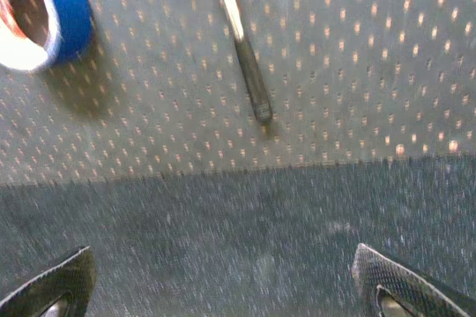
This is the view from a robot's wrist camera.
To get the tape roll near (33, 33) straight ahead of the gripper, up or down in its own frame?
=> up
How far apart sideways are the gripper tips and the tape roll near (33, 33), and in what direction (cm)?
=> left 20 centimeters
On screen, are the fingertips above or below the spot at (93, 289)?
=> above
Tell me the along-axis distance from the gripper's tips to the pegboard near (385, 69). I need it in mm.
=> 206 millimeters
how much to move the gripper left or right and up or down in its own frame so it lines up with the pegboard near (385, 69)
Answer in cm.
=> right 15 centimeters and up 2 centimeters
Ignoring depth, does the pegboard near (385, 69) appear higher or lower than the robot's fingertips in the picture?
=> higher
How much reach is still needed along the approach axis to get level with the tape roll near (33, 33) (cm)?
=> 24 centimeters
